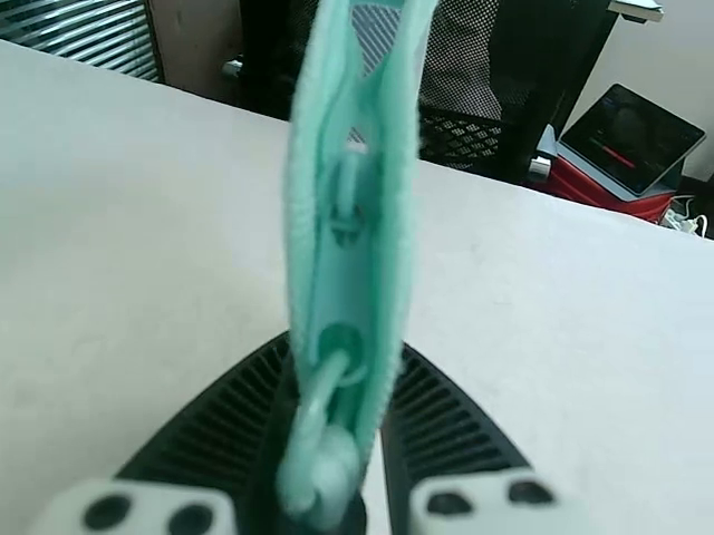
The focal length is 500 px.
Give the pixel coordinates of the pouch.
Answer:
(351, 234)

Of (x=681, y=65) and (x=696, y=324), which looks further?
(x=681, y=65)

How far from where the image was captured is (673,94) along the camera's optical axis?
1888 millimetres

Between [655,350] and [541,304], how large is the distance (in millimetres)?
76

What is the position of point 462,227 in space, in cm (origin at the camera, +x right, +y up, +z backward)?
(7.1, 3.0, -37.9)

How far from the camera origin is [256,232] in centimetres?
33.7

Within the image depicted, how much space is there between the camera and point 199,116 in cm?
41.9

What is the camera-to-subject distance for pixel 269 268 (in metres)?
0.316

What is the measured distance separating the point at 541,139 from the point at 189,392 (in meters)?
0.681

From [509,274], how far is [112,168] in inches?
11.37

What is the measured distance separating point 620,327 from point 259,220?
0.832 ft

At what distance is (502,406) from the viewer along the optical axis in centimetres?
27.6

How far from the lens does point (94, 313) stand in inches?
10.68

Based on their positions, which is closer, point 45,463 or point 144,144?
point 45,463

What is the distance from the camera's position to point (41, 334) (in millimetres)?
257

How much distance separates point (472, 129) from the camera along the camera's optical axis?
2.406 feet

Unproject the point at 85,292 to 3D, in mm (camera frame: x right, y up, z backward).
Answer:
(-157, -14, -280)

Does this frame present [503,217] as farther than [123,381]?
Yes
